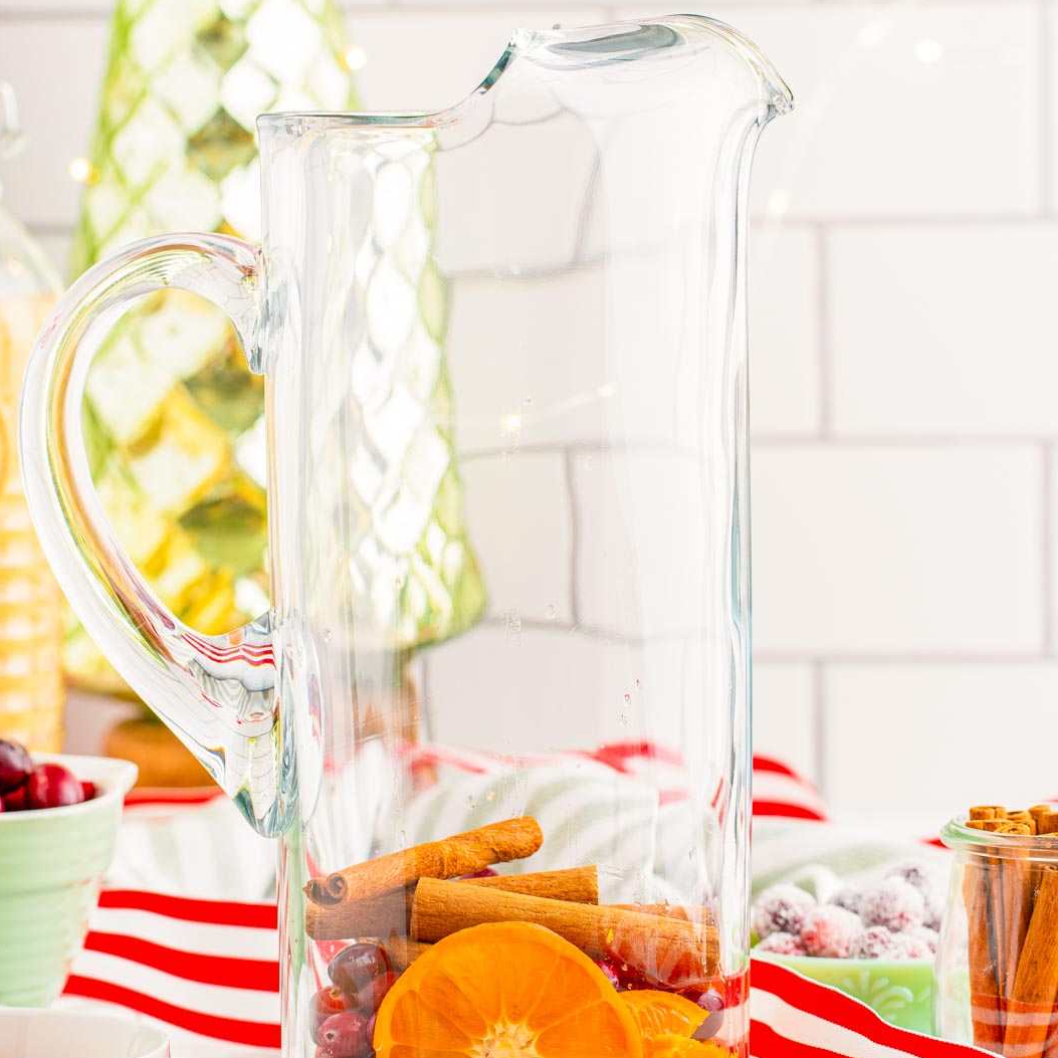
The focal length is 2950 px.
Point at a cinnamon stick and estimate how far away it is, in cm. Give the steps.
Location: (574, 922)
Edges: (415, 896), (715, 950)
Apparent size = sqrt((715 - 415)**2 + (950 - 896)**2) = 305 px
Physical size ~ 6.8 cm
Distance from the camera = focal length * physical size / apparent size = 2950 * 6.8 / 305 = 65.8 cm
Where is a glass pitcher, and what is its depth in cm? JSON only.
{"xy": [481, 606], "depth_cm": 66.4}
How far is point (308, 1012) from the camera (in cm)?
68.5
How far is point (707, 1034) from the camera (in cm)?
67.0
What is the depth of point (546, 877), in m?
0.661
